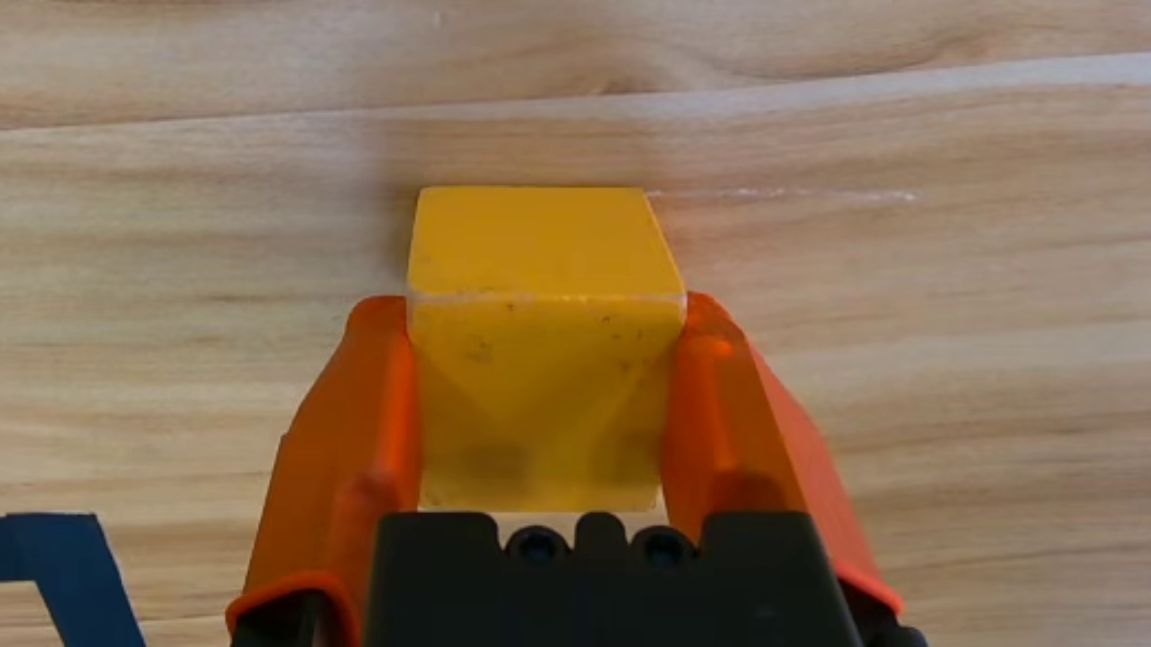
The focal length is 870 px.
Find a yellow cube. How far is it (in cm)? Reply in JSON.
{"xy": [548, 303], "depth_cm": 12.1}
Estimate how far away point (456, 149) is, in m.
0.149
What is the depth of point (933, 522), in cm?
19.3
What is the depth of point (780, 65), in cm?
14.3
